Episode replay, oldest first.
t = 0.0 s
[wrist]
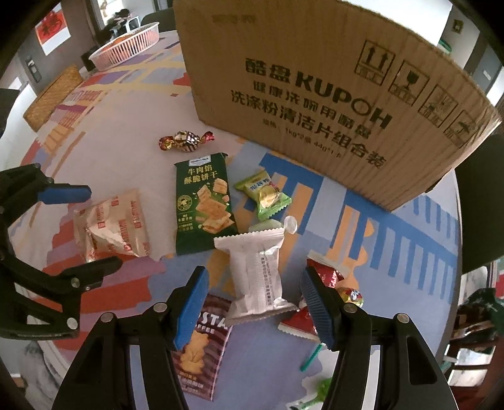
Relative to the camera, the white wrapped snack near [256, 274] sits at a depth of 11.8 cm.
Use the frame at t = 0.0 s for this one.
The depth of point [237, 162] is 18.0 cm.
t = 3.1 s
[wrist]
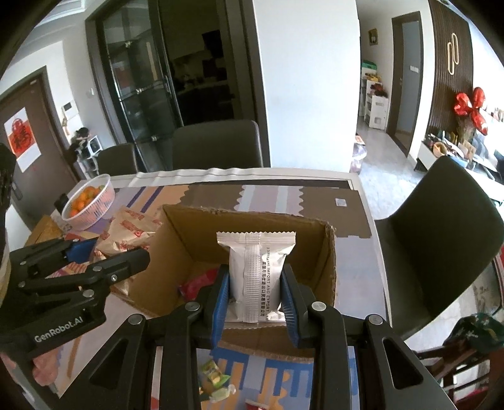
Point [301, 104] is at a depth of 104.4 cm.
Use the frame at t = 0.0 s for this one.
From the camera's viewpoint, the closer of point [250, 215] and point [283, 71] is point [283, 71].
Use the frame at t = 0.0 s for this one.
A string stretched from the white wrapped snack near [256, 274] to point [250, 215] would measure 5.7 cm.
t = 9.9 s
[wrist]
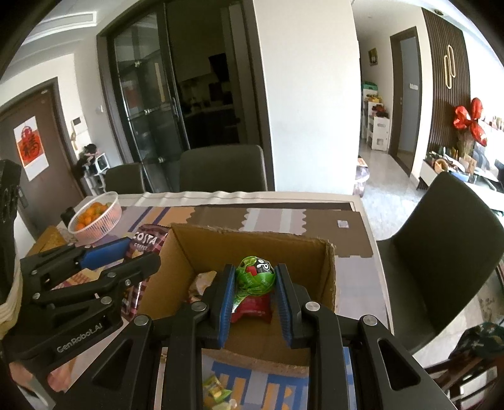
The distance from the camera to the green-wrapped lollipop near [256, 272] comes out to 10.6 cm.
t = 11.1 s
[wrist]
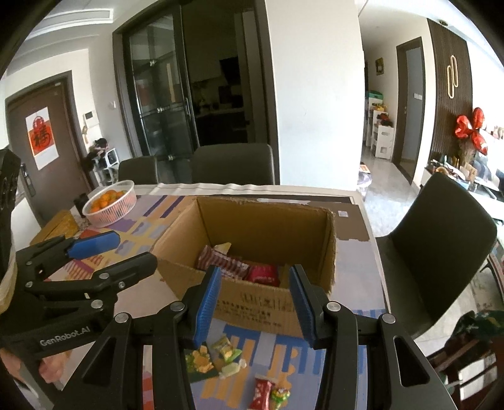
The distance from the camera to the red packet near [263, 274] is 33.3 cm.
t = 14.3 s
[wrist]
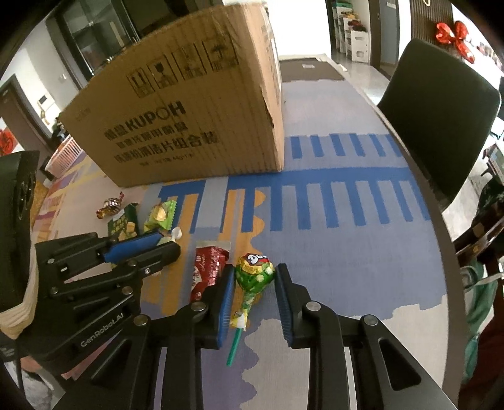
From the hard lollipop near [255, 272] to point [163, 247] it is 7.9 cm.
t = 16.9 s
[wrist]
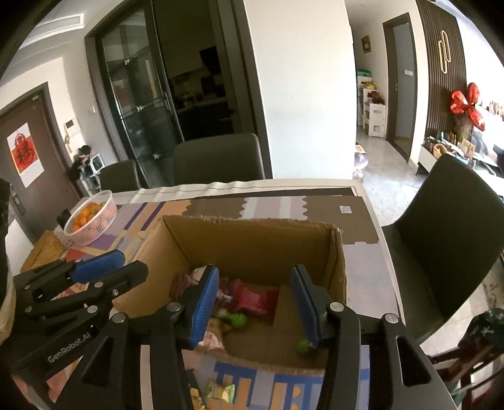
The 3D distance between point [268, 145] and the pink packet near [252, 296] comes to 116.2 cm.
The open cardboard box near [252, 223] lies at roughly 22.0 cm from the camera.
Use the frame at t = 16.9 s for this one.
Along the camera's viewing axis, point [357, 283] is 28.3 cm out.
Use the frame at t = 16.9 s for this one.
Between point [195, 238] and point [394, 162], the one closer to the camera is point [195, 238].
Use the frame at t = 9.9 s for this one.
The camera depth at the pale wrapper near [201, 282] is 30.3 cm.
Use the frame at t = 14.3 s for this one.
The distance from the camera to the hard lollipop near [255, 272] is 10.3 cm.
